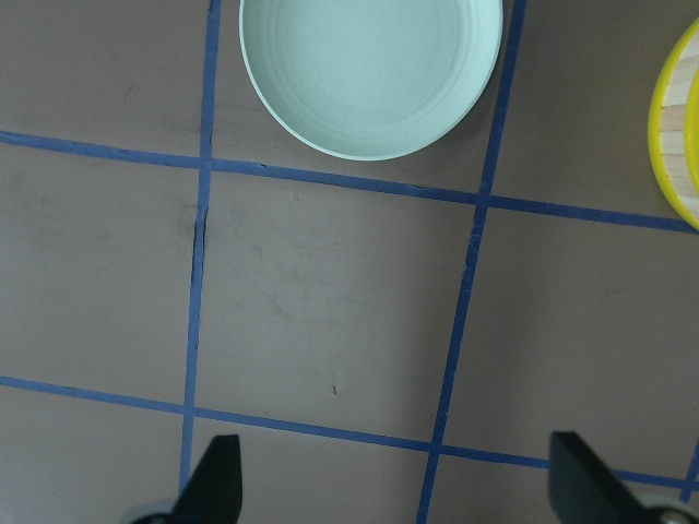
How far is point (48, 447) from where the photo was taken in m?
0.513

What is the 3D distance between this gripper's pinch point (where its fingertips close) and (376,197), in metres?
0.296

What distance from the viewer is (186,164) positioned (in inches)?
17.25

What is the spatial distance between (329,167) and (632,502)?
355mm

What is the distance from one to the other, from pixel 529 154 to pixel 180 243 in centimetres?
31.1

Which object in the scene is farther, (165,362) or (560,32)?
(165,362)

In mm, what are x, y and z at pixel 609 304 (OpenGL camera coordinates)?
(223, -37, -440)

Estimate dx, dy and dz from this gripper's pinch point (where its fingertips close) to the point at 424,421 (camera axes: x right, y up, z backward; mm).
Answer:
(54, -94, -317)

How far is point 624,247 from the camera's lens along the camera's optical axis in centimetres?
42.9

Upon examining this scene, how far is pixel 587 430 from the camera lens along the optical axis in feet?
1.536

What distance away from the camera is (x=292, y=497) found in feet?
1.660

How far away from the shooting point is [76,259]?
1.524ft

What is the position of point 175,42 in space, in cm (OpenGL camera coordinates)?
(-14.8, 18.1, -41.6)

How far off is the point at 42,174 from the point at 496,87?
1.312ft

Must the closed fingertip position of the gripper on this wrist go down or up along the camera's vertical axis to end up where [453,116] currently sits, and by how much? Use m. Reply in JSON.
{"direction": "up", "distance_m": 0.171}

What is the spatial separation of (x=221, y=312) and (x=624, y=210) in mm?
363

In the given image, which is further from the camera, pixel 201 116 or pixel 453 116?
pixel 201 116

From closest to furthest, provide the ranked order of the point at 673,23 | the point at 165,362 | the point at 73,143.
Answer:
1. the point at 673,23
2. the point at 73,143
3. the point at 165,362

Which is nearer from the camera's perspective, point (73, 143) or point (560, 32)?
point (560, 32)

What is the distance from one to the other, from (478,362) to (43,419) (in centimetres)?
43.4

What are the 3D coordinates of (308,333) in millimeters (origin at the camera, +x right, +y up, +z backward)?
(-42, -67, -465)

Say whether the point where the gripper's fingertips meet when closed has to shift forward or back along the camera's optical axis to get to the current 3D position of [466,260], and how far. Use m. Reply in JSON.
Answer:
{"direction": "forward", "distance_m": 0.280}

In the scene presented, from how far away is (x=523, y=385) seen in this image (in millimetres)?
462

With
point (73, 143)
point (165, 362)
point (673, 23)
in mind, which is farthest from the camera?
point (165, 362)

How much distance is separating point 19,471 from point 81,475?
0.068 m

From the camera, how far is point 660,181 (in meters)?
0.410

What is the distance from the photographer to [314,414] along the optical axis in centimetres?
48.3
